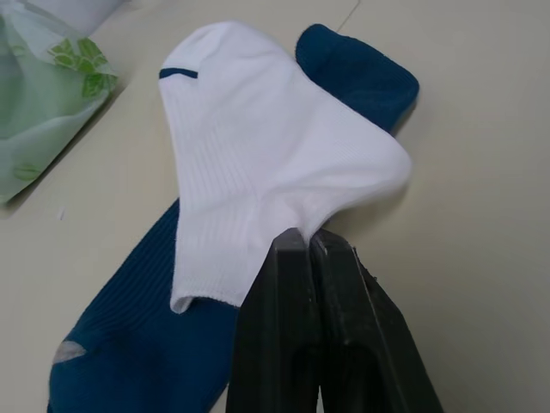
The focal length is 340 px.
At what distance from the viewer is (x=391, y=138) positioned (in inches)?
4.66

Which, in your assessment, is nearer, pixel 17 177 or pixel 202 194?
pixel 202 194

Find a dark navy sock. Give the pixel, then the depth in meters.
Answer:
(121, 327), 0.132 meters

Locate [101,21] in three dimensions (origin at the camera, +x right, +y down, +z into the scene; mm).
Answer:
(-237, -256, 465)

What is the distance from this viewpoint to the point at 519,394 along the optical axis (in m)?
0.077

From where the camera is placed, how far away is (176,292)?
0.402 feet

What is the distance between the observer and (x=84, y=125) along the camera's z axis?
286mm

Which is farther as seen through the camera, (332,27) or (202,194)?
(332,27)

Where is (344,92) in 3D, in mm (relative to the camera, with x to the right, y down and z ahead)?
(30, -50, 149)

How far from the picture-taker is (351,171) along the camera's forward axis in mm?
117

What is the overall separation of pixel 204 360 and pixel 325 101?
108 millimetres

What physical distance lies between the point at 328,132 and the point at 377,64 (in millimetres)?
44

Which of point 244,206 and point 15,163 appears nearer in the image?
point 244,206

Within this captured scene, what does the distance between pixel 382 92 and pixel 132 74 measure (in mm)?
245

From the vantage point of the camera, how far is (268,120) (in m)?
0.157

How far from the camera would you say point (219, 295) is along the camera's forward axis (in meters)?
0.115

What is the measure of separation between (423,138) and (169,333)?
0.116 m

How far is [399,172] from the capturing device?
0.112m
